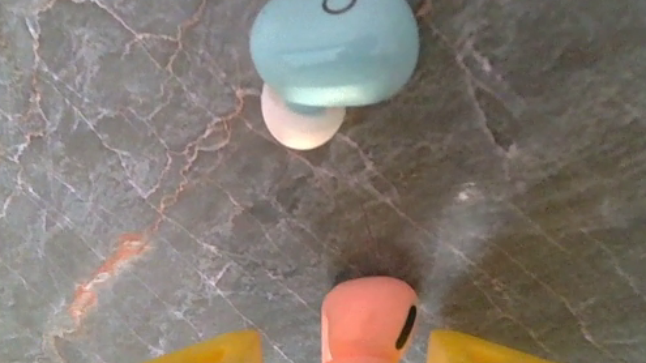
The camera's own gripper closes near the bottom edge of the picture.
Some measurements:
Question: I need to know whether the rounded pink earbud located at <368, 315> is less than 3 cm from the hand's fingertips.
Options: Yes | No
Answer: Yes

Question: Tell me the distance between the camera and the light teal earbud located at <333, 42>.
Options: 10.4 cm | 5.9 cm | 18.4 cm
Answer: 5.9 cm

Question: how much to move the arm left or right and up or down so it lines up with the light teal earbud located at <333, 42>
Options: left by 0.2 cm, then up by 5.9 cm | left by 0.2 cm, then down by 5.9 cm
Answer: left by 0.2 cm, then up by 5.9 cm

